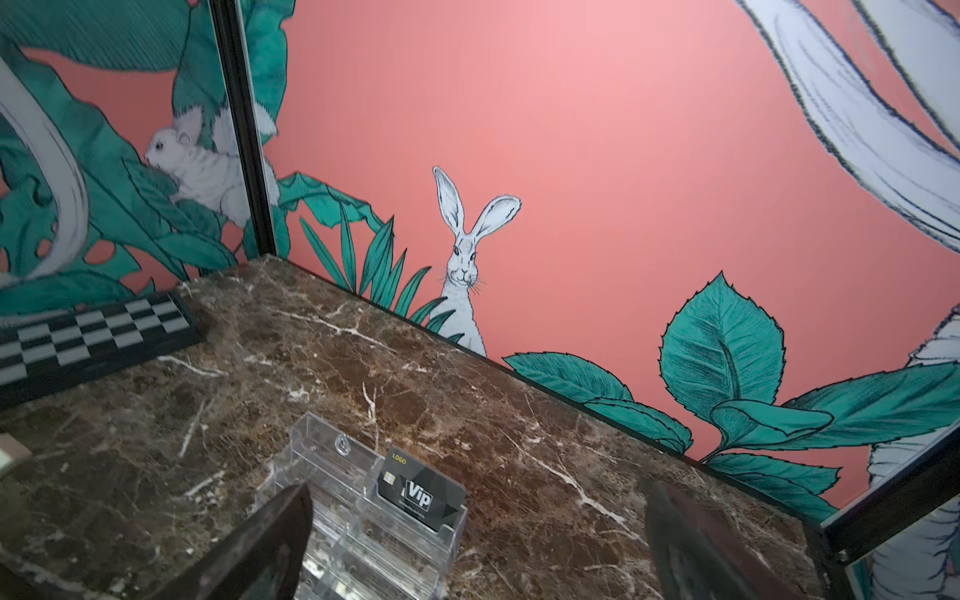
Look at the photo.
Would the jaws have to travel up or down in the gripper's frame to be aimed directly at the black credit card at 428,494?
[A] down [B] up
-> A
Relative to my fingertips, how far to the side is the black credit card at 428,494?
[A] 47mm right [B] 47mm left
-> B
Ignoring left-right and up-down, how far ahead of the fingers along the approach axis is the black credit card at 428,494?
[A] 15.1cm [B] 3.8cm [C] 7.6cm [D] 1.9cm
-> A
